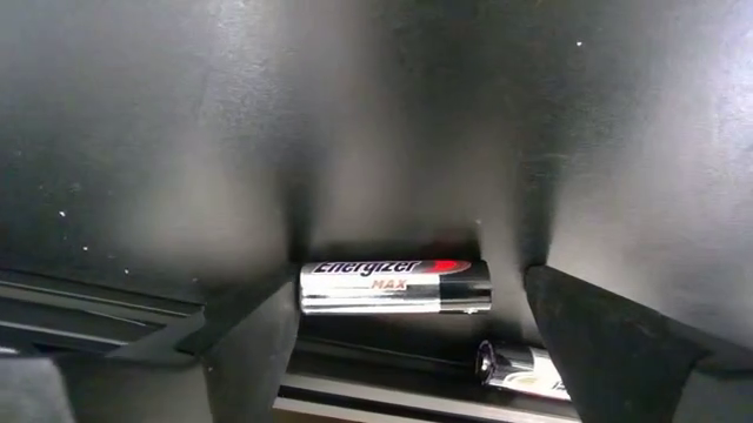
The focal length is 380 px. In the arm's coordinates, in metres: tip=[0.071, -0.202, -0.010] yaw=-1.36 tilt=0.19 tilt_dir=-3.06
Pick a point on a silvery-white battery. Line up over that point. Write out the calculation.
Silvery-white battery: at (412, 286)
Spot straight below the gripper: (415, 281)
Error right in the picture ≈ -0.001 m
Error up in the picture ≈ 0.005 m
Picture right, in the arm's axes = (cos(yaw), sin(yaw)) = (cos(-1.36), sin(-1.36)) = (0.209, -0.978)
Picture up, in the arm's axes = (-sin(yaw), cos(yaw)) = (0.978, 0.209)
Move = error right · picture right + error up · picture up = -0.001 · (0.209, -0.978) + 0.005 · (0.978, 0.209) = (0.005, 0.002) m
Goal = tip + move = (0.071, -0.202) + (0.005, 0.002) = (0.076, -0.200) m
Length of the move = √(0.005² + 0.002²) = 0.005 m
Lined up before moving (within 0.02 m)? 0.005 < 0.02, so yes
